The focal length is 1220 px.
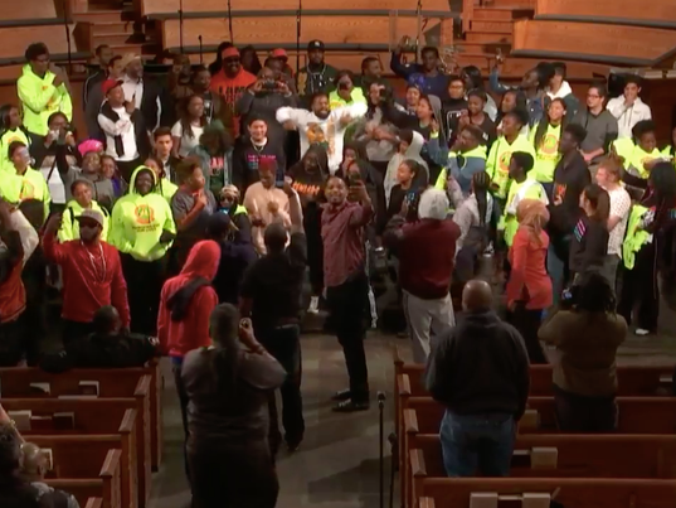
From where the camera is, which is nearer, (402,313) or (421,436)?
(421,436)

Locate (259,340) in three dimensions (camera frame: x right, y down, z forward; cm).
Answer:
(-44, 48, 678)

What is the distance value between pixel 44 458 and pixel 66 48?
10.4 m

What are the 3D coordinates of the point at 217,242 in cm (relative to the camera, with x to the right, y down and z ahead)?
(-70, -7, 709)

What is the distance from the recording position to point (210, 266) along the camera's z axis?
6.58 m

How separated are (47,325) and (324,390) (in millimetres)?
2489

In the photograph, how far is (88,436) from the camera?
561 centimetres

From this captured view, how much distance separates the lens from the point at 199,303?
21.3 ft

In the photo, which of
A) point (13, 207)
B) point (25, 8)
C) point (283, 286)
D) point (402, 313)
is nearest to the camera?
point (283, 286)

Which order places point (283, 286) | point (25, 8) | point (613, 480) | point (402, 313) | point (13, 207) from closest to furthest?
point (613, 480) < point (283, 286) < point (13, 207) < point (402, 313) < point (25, 8)

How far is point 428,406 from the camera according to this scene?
629cm

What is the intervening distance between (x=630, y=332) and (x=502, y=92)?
11.7 feet

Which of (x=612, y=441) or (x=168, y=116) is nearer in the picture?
(x=612, y=441)

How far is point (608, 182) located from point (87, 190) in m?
3.66

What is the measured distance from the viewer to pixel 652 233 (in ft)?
30.5

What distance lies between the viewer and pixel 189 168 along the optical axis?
8.47m

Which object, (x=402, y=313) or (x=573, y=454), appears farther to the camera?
(x=402, y=313)

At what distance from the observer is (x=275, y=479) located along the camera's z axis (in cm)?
530

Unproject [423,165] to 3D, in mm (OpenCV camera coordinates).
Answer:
(593, -611, 8456)

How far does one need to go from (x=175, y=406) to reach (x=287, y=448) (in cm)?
107

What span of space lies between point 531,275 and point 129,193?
9.50ft

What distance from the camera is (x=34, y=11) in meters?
14.4

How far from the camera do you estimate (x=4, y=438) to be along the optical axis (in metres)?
4.19
